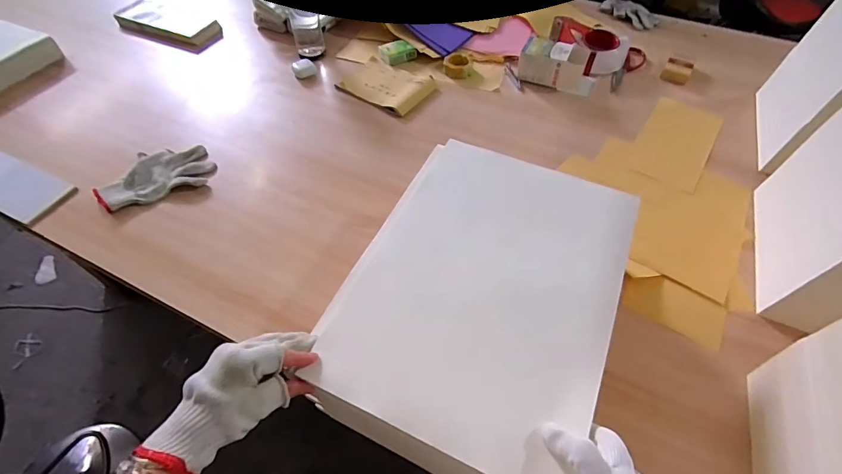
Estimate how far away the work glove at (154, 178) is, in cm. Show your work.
Edges: (93, 193), (208, 154)
Physical size ≈ 22.1 cm
Apparent size = √((208 - 93)² + (193 - 154)²) = 121 px
Focal length ≈ 410 px
Distance from the camera = focal length · physical size / apparent size = 410 · 22.1 / 121 = 74.9 cm
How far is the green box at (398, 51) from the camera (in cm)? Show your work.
Edges: (381, 59), (415, 48)
Physical size ≈ 8.7 cm
Apparent size = √((415 - 381)² + (59 - 48)²) = 36 px
Distance from the camera = focal length · physical size / apparent size = 410 · 8.7 / 36 = 99.1 cm
